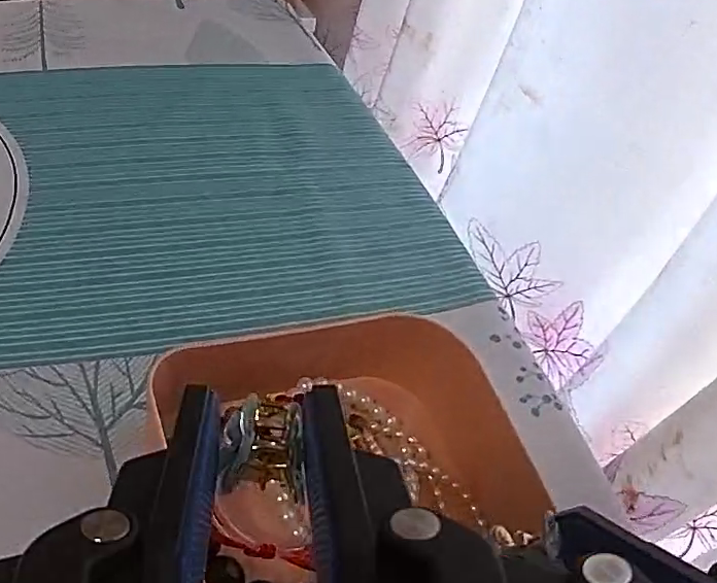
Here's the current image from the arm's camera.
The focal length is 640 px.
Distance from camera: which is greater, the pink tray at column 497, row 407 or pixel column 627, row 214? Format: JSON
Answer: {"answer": "pixel column 627, row 214"}
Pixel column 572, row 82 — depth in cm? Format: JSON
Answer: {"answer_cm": 41.6}
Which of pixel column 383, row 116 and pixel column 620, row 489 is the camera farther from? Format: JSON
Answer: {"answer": "pixel column 383, row 116"}
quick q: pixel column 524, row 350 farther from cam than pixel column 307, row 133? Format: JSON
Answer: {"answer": false}
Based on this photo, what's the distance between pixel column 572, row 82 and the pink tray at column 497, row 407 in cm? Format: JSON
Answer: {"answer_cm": 27.8}
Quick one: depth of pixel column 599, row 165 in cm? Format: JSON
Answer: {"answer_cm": 42.9}
